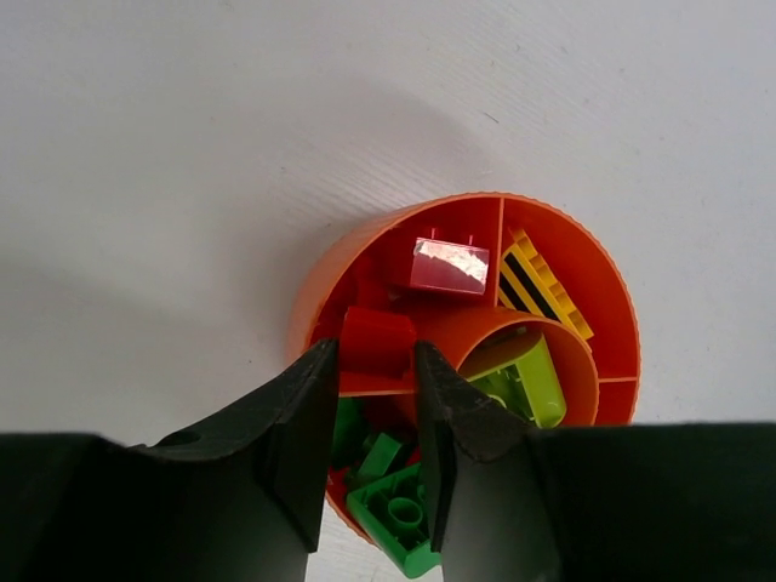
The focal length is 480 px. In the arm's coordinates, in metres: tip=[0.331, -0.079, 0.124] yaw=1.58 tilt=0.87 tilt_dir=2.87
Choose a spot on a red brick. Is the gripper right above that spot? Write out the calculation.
Red brick: pixel (378, 338)
Going straight down, the gripper lands at: (372, 349)
Offset right in the image ≈ 0.002 m
Offset up in the image ≈ 0.003 m
Image right, in the arm's axes = (cos(yaw), sin(yaw)) = (cos(1.58), sin(1.58)) = (-0.009, 1.000)
Image up, in the arm's axes = (-sin(yaw), cos(yaw)) = (-1.000, -0.009)
Move = offset right · image right + offset up · image up = 0.002 · (-0.009, 1.000) + 0.003 · (-1.000, -0.009) = (-0.003, 0.002) m
Target = tip + move = (0.331, -0.079) + (-0.003, 0.002) = (0.328, -0.077) m
Distance to move = √((-0.003)² + 0.002²) = 0.004 m
Lined up (within 0.02 m)? 0.004 < 0.02, so yes
